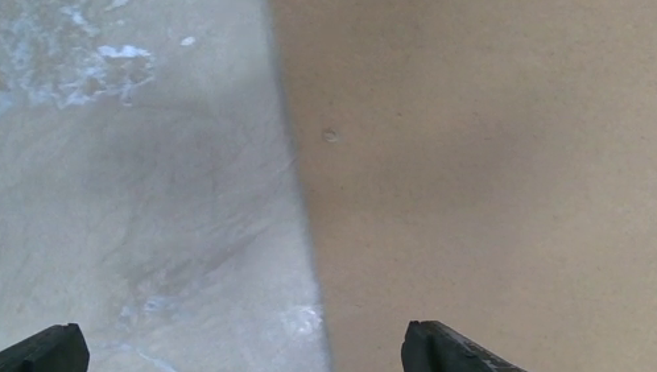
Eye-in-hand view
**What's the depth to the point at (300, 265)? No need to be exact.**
~21 cm.

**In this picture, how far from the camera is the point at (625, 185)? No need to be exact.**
~21 cm.

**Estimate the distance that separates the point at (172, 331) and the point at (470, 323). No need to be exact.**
~11 cm.

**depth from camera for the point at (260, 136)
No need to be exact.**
~20 cm.

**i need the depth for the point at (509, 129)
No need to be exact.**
~20 cm.

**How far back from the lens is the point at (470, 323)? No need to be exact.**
~22 cm.

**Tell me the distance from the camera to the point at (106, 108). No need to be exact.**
~19 cm.

